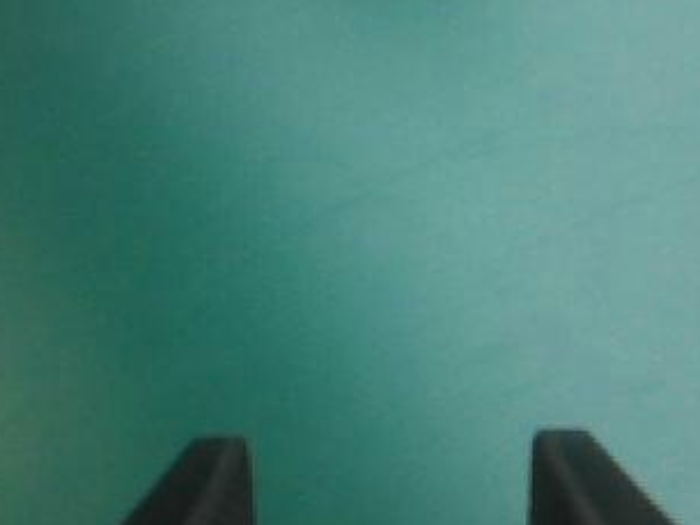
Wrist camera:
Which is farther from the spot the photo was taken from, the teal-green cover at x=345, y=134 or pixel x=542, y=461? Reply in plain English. The teal-green cover at x=345, y=134 is the farther one.
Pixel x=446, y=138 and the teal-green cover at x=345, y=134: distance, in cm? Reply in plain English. Estimated: 3.7 centimetres.
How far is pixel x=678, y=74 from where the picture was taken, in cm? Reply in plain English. It's about 37.8 centimetres away.
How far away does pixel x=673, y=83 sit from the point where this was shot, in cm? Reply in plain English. I'd say 37.7 centimetres.
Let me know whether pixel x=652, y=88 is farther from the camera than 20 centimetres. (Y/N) Y
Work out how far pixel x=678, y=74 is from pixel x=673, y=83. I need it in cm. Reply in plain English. It comes to 0.4 centimetres.
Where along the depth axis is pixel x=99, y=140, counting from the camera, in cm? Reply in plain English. Estimated at 42.5 centimetres.
